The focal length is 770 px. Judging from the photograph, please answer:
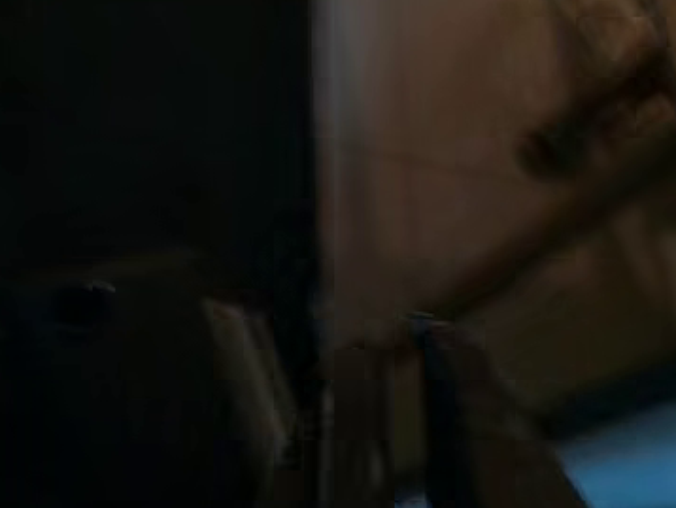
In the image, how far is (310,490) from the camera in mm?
75

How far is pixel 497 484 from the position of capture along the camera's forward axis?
2.82 inches

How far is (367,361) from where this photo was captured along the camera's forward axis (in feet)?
0.300

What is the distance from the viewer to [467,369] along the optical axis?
0.283 ft

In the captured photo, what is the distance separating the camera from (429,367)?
89mm

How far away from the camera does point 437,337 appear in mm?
93

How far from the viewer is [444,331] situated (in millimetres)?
94
